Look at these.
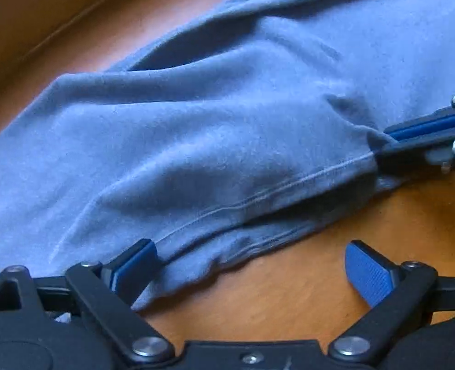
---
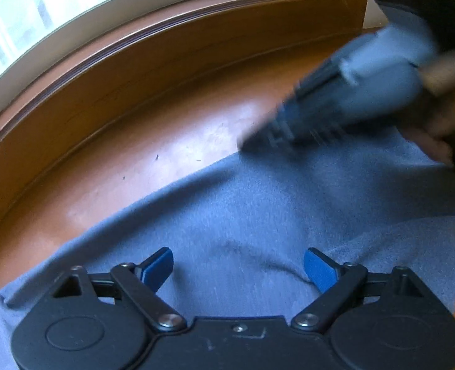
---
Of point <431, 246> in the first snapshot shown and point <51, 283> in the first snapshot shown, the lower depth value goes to point <51, 283> in the first snapshot shown.
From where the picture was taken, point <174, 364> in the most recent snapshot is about 4 centimeters away.
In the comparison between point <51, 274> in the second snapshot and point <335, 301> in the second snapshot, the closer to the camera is point <335, 301> in the second snapshot.
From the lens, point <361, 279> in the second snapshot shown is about 7 centimeters away.
